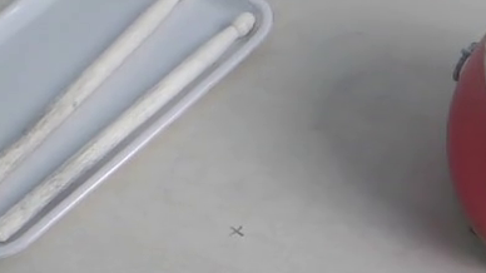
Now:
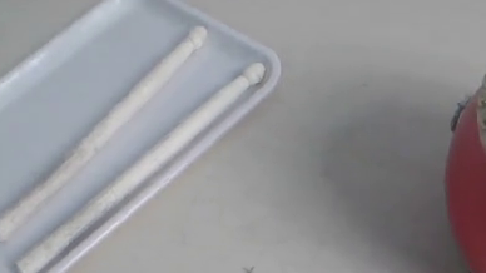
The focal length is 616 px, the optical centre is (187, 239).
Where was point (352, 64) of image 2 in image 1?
[347, 13]
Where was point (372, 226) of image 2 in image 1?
[367, 183]
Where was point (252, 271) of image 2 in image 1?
[240, 229]
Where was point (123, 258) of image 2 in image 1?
[105, 218]
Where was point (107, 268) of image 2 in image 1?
[88, 229]
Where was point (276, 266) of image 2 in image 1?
[266, 225]
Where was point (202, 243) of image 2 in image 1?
[188, 202]
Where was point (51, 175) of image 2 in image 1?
[29, 132]
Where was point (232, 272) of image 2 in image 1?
[220, 232]
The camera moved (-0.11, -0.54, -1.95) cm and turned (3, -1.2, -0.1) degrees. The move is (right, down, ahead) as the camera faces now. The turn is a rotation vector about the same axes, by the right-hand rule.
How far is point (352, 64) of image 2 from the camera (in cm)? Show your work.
Match in image 1: (347, 13)
Lens distortion: small
With the camera's turn undone = (347, 13) rotated by (-3, 1.2, 0.1) degrees = (358, 48)
Parallax in y = 48 - 64 = -16 px
Pixels from centre = 48 - 239 = -191 px
Depth = (focal length × move down - pixels from centre × move ahead) / parallax = (616 × (-0.54) - (-191) × (-1.95)) / (-16) = (-332.64 - 372.45) / (-16) = -705.09 / (-16) = 44.1 cm
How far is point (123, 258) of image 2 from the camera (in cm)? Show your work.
Match in image 1: (105, 218)
Lens distortion: small
With the camera's turn undone = (105, 218) rotated by (-3, 1.2, 0.1) degrees = (118, 250)
Parallax in y = 250 - 258 = -8 px, too small to triangulate
Depth by eye ≈ 40.5 cm
